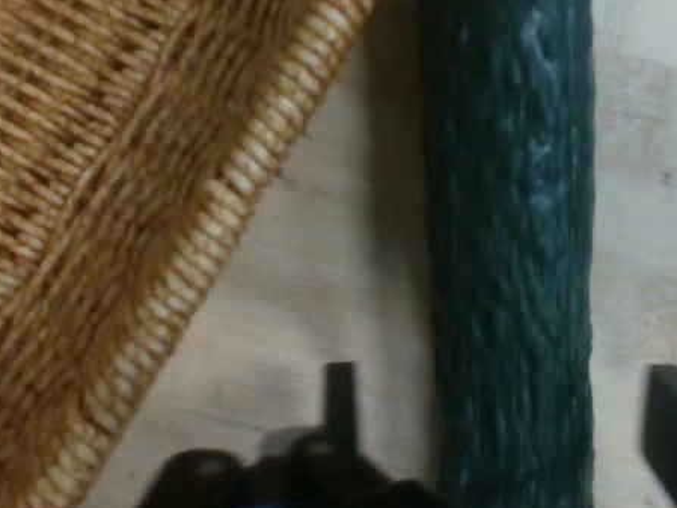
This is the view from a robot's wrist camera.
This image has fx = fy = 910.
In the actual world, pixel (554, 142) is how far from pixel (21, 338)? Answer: 12.9 centimetres
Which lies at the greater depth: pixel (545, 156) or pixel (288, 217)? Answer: pixel (288, 217)
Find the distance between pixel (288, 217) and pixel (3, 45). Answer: 7.9 centimetres
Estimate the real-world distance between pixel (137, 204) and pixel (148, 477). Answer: 6.7 centimetres
